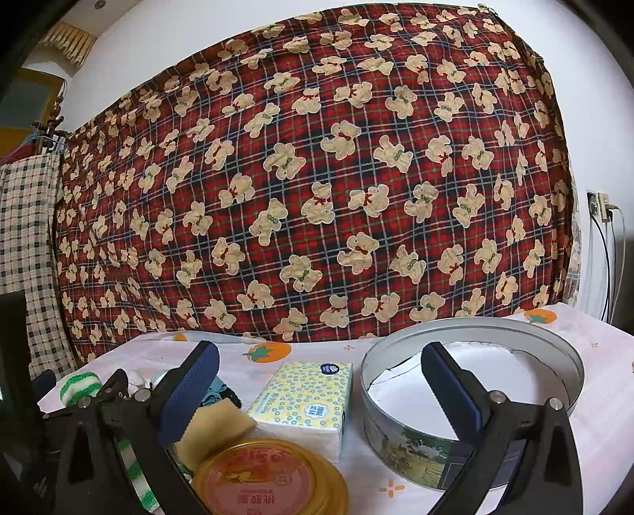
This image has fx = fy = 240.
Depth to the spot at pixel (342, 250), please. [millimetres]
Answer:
425
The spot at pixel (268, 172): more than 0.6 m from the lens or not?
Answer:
Nope
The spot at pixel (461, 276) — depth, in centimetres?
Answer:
42.4
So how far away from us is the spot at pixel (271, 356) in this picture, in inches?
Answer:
17.2
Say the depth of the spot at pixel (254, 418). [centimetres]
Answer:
18.5
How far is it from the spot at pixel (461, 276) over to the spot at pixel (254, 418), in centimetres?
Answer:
43.2
